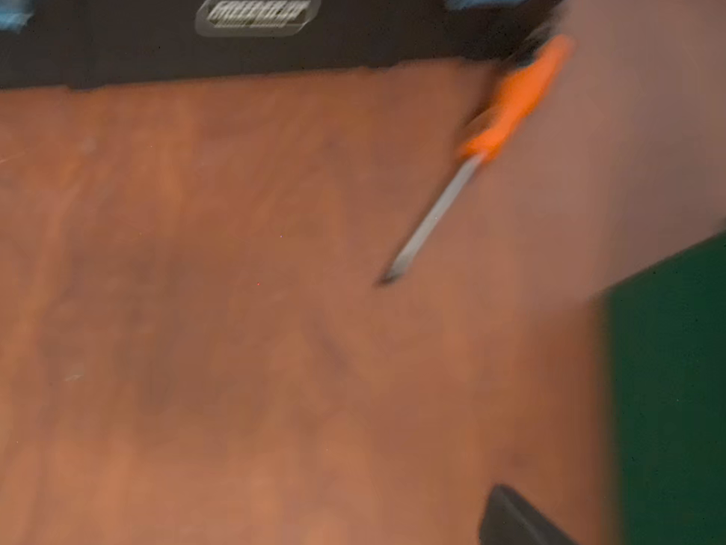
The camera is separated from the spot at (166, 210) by 24.6 cm.
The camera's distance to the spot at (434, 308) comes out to 27.7 cm.
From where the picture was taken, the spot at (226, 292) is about 24.3 cm away.
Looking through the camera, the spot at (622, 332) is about 29.3 cm away.
